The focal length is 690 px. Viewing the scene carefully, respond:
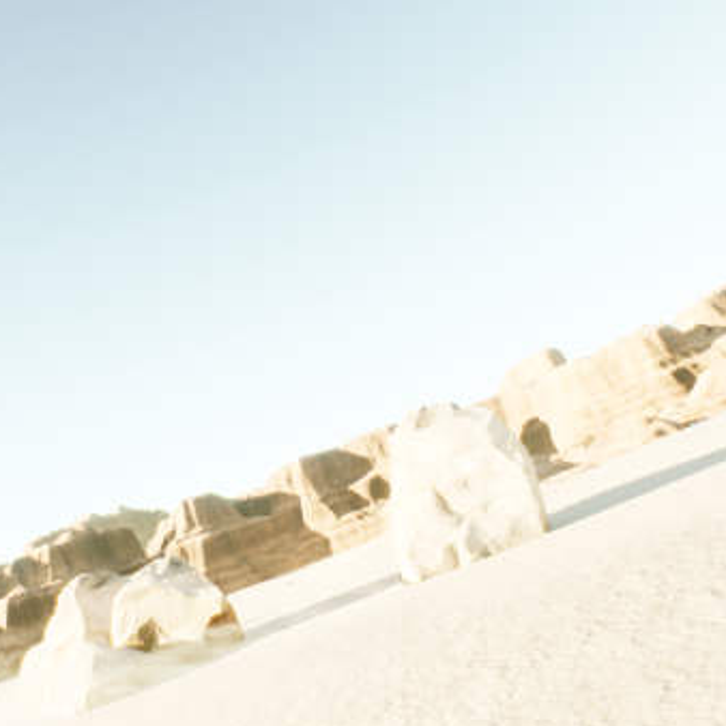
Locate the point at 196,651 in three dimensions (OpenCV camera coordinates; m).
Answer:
(-7.74, 12.81, 31.51)

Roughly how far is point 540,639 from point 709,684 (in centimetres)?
512

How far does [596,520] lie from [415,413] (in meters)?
9.58

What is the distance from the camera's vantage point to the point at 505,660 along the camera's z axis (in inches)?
521

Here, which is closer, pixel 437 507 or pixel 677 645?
pixel 677 645

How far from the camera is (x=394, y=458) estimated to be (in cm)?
3557

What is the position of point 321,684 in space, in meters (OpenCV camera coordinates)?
(-1.17, 7.42, 16.99)

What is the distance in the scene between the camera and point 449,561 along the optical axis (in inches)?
1223

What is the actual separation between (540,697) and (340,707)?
494 centimetres

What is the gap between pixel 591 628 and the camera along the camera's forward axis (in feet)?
43.8

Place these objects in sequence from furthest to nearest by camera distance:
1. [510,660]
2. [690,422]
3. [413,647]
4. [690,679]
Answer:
[690,422]
[413,647]
[510,660]
[690,679]

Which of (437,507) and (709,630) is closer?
(709,630)

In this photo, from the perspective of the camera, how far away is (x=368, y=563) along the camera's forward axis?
56.6m

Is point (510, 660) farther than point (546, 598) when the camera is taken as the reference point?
No

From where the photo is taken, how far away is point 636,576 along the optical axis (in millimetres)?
16272

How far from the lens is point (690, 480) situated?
31303 mm

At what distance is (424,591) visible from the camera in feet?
88.7

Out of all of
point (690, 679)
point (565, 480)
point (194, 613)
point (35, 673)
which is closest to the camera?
point (690, 679)

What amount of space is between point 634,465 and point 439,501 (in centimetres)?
2633

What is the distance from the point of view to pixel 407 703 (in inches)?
501

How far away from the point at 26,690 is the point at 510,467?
1218 inches

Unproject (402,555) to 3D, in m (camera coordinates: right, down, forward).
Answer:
(1.47, 8.75, 33.65)

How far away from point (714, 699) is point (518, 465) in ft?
79.9
